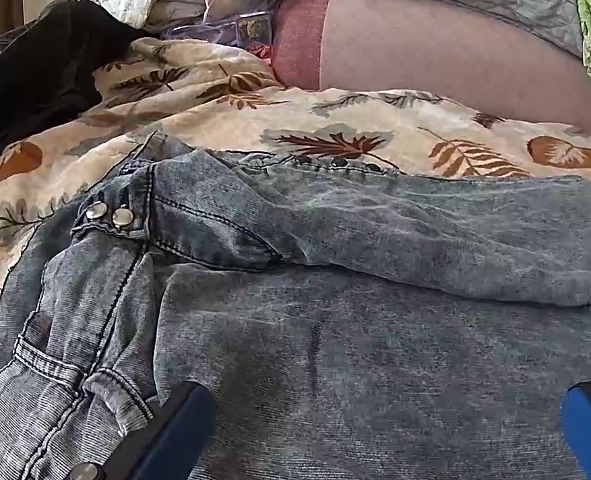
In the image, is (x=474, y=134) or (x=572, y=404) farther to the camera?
(x=474, y=134)

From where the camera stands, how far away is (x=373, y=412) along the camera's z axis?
0.177 meters

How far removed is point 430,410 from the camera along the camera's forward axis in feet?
0.586

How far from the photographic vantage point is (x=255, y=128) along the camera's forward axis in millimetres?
477

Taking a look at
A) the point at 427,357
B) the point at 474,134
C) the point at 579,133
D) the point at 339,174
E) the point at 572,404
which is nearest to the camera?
the point at 572,404

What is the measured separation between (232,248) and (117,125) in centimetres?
31.2

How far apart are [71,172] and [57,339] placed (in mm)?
222

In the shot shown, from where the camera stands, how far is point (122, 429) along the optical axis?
15.2 cm

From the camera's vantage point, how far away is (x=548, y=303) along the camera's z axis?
23.3 centimetres

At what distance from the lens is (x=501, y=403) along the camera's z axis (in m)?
0.178

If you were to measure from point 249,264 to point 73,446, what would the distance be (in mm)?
152

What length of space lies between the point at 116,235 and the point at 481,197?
29.5 centimetres

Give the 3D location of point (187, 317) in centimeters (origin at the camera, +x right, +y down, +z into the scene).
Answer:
(-5.7, 3.9, 20.6)

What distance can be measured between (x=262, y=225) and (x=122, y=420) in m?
0.138

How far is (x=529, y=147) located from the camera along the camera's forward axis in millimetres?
468

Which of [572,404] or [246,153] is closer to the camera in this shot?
[572,404]

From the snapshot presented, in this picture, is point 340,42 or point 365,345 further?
point 340,42

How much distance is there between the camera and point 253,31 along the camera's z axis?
0.652 meters

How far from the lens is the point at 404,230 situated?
25.3 cm

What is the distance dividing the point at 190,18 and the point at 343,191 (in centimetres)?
56.6

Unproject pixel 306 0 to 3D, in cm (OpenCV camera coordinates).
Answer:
(0.0, -40.8, 62.2)

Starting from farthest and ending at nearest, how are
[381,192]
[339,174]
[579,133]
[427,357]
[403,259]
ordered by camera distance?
[579,133] → [339,174] → [381,192] → [403,259] → [427,357]

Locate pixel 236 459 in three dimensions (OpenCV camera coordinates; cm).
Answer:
(-2.8, 8.9, 15.3)
